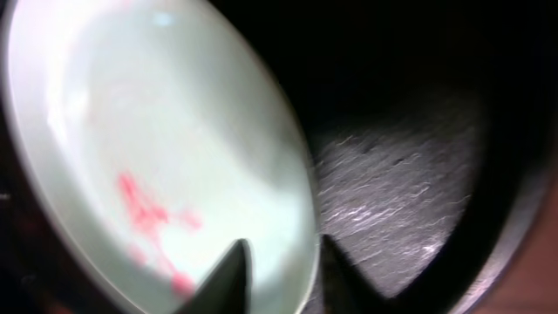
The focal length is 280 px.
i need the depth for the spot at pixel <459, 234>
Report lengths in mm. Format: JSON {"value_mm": 125}
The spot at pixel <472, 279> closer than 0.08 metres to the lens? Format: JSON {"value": false}
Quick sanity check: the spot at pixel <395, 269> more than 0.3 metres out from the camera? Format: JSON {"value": false}
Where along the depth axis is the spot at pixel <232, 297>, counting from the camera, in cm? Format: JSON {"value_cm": 6.5}
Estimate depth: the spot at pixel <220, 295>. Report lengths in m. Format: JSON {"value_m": 0.061}
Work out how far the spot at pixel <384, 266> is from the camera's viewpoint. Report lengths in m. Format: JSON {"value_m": 0.142}
